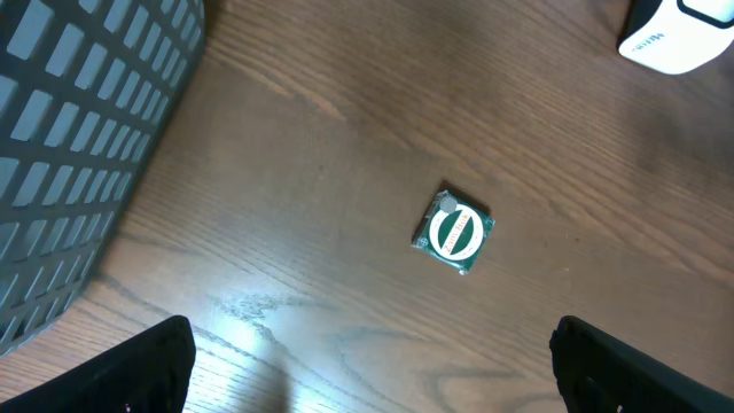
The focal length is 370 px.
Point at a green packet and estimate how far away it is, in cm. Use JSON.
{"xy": [454, 228], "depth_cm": 37.7}
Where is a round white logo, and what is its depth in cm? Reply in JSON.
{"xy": [444, 250], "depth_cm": 37.6}
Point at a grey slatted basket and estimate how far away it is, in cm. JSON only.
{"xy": [100, 56], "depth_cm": 21.0}
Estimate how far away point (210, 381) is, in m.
0.37
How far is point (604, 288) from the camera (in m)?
0.42
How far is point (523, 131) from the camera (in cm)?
41.3
